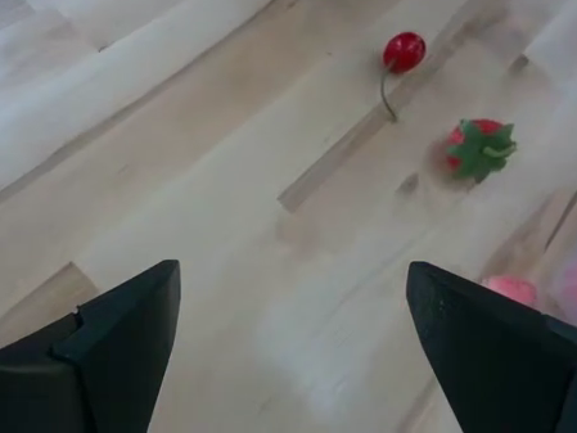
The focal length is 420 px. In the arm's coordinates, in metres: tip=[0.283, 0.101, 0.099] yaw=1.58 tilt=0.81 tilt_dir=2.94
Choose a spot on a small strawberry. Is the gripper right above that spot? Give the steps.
Small strawberry: pixel (479, 148)
Spot straight below the gripper: (237, 333)
Error right in the picture ≈ 0.130 m
Error up in the picture ≈ 0.098 m
Picture right, in the arm's axes = (cos(yaw), sin(yaw)) = (cos(1.58), sin(1.58)) = (-0.009, 1.000)
Picture up, in the arm's axes = (-sin(yaw), cos(yaw)) = (-1.000, -0.009)
Move = error right · picture right + error up · picture up = 0.130 · (-0.009, 1.000) + 0.098 · (-1.000, -0.009) = (-0.099, 0.129) m
Target = tip + move = (0.283, 0.101) + (-0.099, 0.129) = (0.184, 0.230) m
Distance to move = √((-0.099)² + 0.129²) = 0.163 m
Lined up (within 0.02 m)? 0.163 ≥ 0.02, so no
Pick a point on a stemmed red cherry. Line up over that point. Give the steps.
Stemmed red cherry: pixel (402, 50)
Spot straight below the gripper: (237, 333)
Error right in the picture ≈ 0.096 m
Error up in the picture ≈ 0.166 m
Picture right, in the arm's axes = (cos(yaw), sin(yaw)) = (cos(1.58), sin(1.58)) = (-0.009, 1.000)
Picture up, in the arm's axes = (-sin(yaw), cos(yaw)) = (-1.000, -0.009)
Move = error right · picture right + error up · picture up = 0.096 · (-0.009, 1.000) + 0.166 · (-1.000, -0.009) = (-0.167, 0.095) m
Target = tip + move = (0.283, 0.101) + (-0.167, 0.095) = (0.116, 0.196) m
Distance to move = √((-0.167)² + 0.095²) = 0.192 m
Already lined up (within 0.02 m)? 0.192 ≥ 0.02, so no
